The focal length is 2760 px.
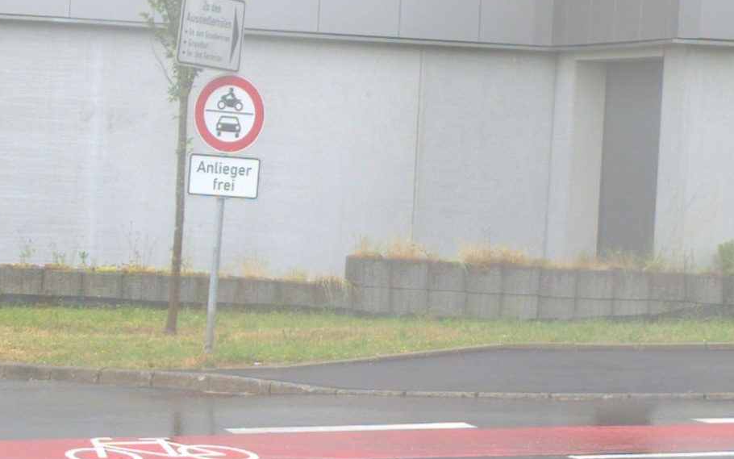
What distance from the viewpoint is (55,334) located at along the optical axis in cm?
2407

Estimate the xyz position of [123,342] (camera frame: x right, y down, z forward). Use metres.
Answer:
(-1.99, 0.91, 22.46)

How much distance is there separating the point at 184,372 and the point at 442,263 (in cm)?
860

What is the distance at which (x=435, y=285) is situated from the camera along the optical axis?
28424 millimetres

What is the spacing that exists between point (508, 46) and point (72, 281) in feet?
27.1

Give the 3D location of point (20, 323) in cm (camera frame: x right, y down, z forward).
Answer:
(-314, 85, 2499)

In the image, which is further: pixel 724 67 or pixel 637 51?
pixel 637 51

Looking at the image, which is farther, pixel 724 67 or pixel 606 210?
pixel 606 210

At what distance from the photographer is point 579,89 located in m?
34.2

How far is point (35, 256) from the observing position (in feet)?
108

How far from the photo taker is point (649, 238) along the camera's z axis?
107 feet

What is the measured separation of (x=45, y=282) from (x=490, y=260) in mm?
4577

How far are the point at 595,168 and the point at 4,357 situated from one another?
1336 cm

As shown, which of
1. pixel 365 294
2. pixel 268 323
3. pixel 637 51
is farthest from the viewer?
pixel 637 51

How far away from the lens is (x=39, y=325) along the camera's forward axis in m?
25.0

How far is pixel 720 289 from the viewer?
1142 inches

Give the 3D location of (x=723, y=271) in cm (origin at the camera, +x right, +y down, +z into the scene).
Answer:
(377, 44, 2921)

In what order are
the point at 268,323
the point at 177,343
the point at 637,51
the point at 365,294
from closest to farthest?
1. the point at 177,343
2. the point at 268,323
3. the point at 365,294
4. the point at 637,51

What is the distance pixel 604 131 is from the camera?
33486 millimetres

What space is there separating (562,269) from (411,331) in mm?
4459

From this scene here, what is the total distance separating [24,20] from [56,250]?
275 centimetres

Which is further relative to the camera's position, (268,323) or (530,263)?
(530,263)

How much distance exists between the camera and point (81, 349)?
71.9 feet
